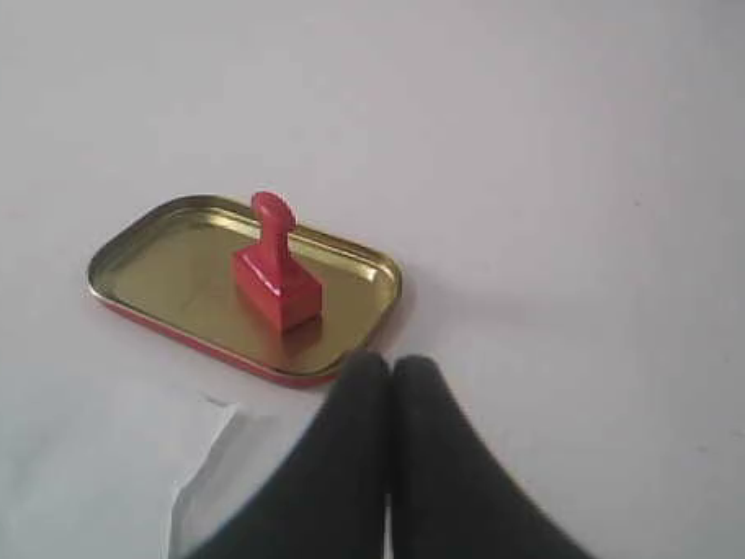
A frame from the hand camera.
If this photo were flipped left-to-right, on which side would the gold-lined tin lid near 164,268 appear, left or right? right
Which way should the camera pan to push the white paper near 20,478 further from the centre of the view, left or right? right
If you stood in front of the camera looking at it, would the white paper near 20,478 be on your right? yes
